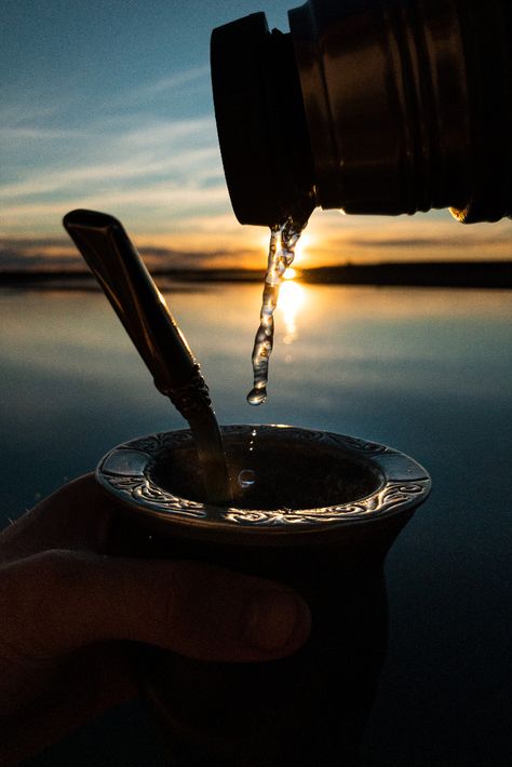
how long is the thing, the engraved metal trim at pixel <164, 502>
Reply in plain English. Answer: The length of the engraved metal trim at pixel <164, 502> is about 87 mm.
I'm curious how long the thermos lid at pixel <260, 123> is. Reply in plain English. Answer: At full length, the thermos lid at pixel <260, 123> measures close to 51 mm.
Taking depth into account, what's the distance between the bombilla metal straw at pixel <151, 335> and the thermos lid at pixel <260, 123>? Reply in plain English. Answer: In the real scene, the bombilla metal straw at pixel <151, 335> and the thermos lid at pixel <260, 123> are separated by 68 mm, point to point.
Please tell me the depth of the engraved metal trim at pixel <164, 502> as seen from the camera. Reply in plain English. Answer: The camera is separated from the engraved metal trim at pixel <164, 502> by 255 mm.
